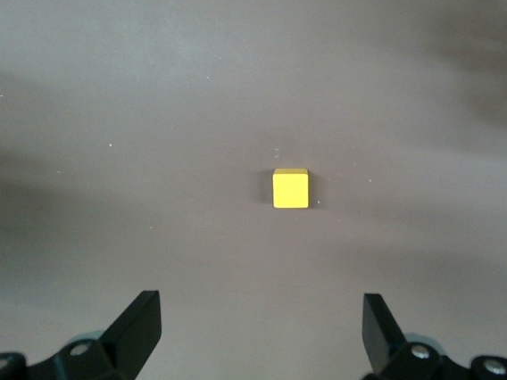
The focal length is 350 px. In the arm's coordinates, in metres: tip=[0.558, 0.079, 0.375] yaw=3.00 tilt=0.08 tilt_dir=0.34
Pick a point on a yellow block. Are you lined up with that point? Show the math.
Yellow block: at (290, 181)
Spot straight below the gripper: (294, 181)
Offset right in the image ≈ -0.006 m
Offset up in the image ≈ 0.001 m
Image right, in the arm's axes = (cos(yaw), sin(yaw)) = (cos(3.00), sin(3.00)) = (-0.990, 0.141)
Image up, in the arm's axes = (-sin(yaw), cos(yaw)) = (-0.141, -0.990)
Move = offset right × image right + offset up × image up = -0.006 × (-0.990, 0.141) + 0.001 × (-0.141, -0.990) = (0.006, -0.002) m
Target = tip + move = (0.558, 0.079) + (0.006, -0.002) = (0.564, 0.077) m
Length of the move = √(0.006² + (-0.002)²) = 0.006 m
Lined up (within 0.02 m)? 0.006 < 0.02, so yes
